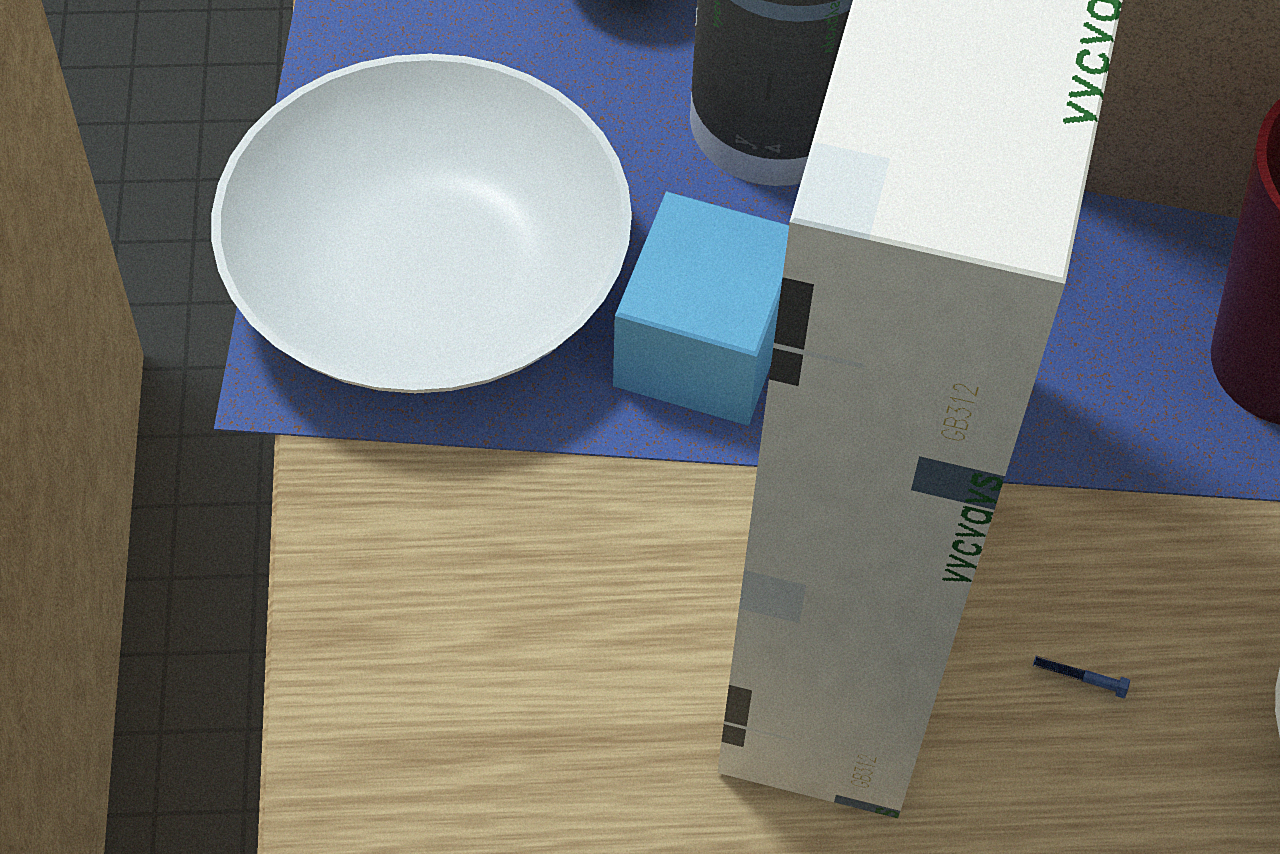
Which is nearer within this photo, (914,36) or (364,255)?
(914,36)

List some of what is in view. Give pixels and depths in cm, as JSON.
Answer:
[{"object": "box", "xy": [903, 373], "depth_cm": 49.6}, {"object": "bowl", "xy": [421, 222], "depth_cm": 80.0}]

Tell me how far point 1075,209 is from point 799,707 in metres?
0.223

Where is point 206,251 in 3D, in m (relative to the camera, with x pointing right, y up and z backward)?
(-0.302, 0.122, -1.600)

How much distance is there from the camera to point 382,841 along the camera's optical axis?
685 mm

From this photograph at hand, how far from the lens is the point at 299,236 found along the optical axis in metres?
0.791

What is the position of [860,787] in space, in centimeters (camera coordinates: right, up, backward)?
(6.5, -10.7, -67.9)

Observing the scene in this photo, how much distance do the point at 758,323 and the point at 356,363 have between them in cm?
13.5

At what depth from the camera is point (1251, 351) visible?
0.744 metres

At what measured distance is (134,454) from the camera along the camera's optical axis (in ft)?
4.945

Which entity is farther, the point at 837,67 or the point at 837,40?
the point at 837,40

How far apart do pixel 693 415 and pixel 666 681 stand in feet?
0.321

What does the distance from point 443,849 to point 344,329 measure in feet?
0.615

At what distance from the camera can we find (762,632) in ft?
2.012

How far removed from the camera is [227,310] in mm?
1574

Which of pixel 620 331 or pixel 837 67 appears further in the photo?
pixel 620 331

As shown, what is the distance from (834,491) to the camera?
544 mm

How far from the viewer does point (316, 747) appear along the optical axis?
701 mm
